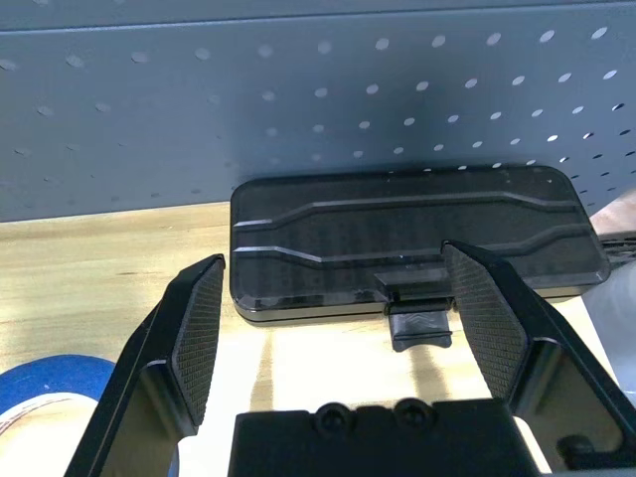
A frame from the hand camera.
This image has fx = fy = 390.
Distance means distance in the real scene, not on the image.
Pixel x=249, y=439 and pixel x=180, y=48 are 18 cm apart.
The depth of pixel x=472, y=221 is 25 cm.
Pixel x=249, y=439 has a depth from the camera of 6 cm.
Relative to the camera, pixel x=112, y=139 sits at a depth of 23 cm.
Looking through the camera, pixel x=180, y=48 is about 18 cm away.
